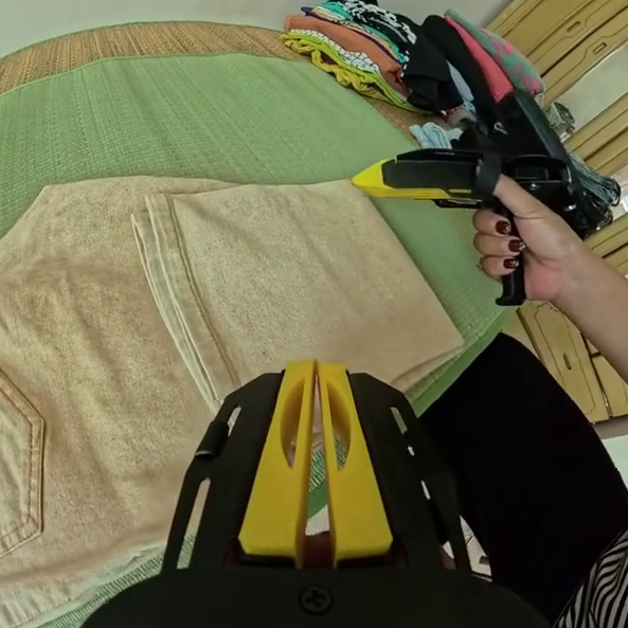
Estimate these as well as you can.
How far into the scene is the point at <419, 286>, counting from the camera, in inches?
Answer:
Around 17.7 inches.
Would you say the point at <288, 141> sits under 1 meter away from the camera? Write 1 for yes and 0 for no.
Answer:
1
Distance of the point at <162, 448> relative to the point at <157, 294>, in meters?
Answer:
Around 0.168 meters.
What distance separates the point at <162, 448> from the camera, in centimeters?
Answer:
Around 24.5 centimeters.
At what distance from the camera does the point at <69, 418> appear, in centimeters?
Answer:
Around 22.2 centimeters.
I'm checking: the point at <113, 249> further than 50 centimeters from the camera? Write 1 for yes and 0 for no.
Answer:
0
